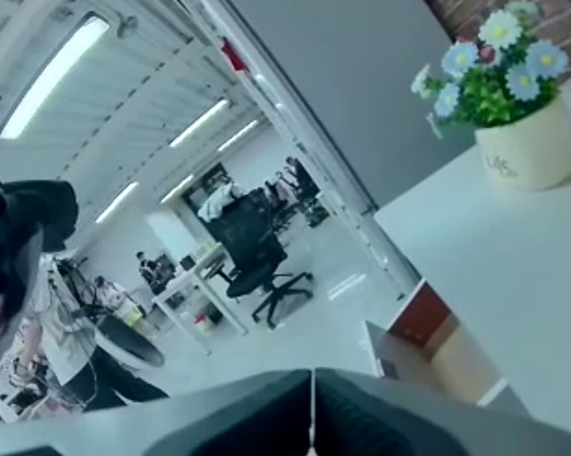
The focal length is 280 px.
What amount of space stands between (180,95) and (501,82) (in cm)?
438.9

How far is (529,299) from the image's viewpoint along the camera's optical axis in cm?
15.0

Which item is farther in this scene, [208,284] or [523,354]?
[208,284]

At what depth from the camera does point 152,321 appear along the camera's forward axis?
378.6 cm

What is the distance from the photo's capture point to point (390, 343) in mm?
498

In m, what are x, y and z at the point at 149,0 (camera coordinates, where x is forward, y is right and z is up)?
(1.899, -1.198, 1.909)

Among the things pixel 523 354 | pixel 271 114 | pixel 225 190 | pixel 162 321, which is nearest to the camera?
pixel 523 354

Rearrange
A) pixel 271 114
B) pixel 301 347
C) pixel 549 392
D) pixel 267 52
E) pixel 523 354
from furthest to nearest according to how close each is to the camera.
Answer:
pixel 301 347, pixel 271 114, pixel 267 52, pixel 523 354, pixel 549 392

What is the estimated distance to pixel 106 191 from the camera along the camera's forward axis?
163.01 inches

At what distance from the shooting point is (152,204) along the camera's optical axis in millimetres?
4179

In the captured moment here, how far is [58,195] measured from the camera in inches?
8.27

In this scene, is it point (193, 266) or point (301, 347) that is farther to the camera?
point (193, 266)

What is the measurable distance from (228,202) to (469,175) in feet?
7.28

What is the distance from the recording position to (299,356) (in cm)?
170.5

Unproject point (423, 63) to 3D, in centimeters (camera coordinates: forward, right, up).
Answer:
(68.2, 39.1, 48.0)

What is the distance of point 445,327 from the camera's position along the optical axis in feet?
1.64

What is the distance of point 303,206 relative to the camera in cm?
412.4

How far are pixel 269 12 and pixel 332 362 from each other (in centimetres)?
159.2

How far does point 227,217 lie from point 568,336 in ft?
8.11

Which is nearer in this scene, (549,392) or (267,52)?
(549,392)

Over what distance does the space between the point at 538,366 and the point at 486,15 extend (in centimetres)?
86.6

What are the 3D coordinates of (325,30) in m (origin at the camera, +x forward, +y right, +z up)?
(0.684, 0.101, 0.555)

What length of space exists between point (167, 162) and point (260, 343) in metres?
3.09
